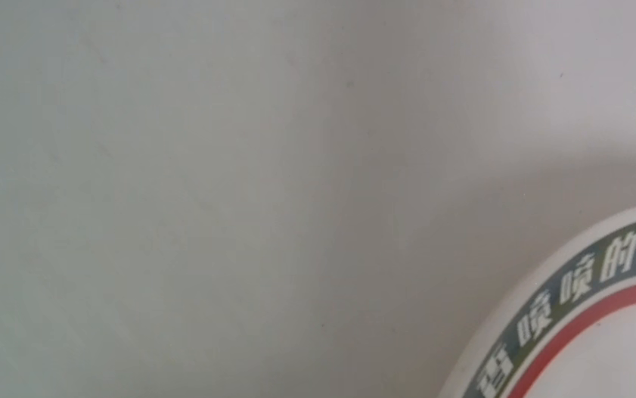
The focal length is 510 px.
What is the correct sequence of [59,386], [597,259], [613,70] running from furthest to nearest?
[613,70], [597,259], [59,386]

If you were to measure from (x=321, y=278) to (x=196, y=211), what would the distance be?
0.027m

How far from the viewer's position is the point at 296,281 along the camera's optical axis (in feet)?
0.353

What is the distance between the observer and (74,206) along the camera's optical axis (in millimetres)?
99

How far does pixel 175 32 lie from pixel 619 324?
122 millimetres

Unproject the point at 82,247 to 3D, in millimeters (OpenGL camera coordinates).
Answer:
(-39, -9, -98)

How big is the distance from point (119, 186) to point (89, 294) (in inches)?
0.73

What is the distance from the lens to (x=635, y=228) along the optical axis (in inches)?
4.66

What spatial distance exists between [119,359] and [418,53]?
86 millimetres

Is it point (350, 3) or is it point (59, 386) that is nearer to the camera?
point (59, 386)

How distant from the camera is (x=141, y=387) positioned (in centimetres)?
9.7

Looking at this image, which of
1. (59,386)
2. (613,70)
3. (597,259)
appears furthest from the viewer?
(613,70)

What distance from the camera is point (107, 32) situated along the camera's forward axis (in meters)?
0.104

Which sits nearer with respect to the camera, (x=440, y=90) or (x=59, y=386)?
(x=59, y=386)

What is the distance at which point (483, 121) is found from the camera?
4.93 inches

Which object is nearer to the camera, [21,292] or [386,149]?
[21,292]

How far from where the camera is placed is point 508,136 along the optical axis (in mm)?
127

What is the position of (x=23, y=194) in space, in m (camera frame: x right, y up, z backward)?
(-0.047, -0.001, -0.097)

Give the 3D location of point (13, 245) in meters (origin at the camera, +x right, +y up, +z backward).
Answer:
(-0.049, -0.008, -0.096)

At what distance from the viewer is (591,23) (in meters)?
0.139

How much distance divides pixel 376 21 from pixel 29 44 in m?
0.064

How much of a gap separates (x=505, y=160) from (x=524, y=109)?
1.4 cm

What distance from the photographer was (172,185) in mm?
104
